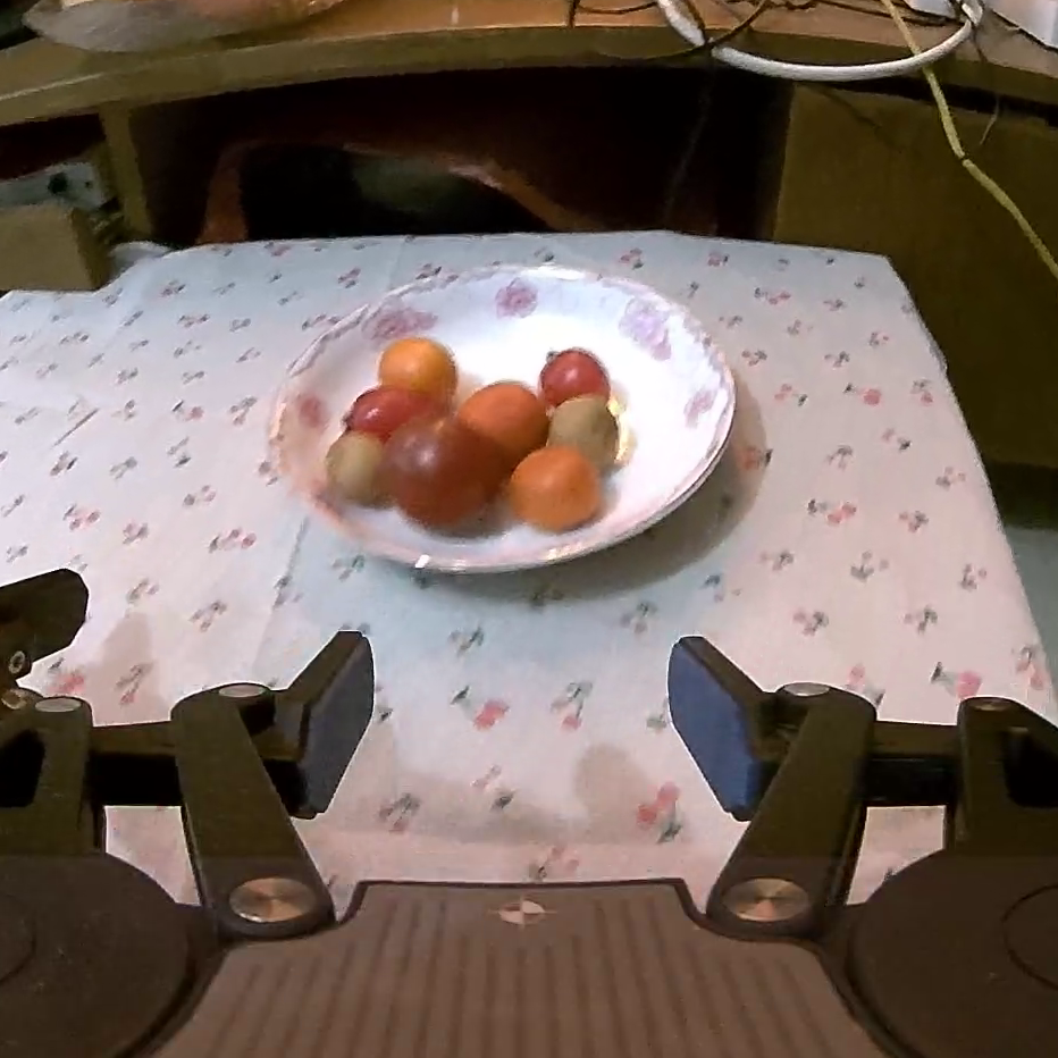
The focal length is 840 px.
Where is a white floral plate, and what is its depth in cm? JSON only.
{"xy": [497, 322], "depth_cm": 38.7}
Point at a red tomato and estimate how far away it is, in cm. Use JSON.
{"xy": [384, 410], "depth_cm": 31.9}
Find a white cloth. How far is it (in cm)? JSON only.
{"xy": [94, 435], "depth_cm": 36.8}
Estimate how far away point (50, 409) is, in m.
0.386
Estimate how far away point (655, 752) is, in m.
0.239
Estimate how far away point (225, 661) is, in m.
0.275
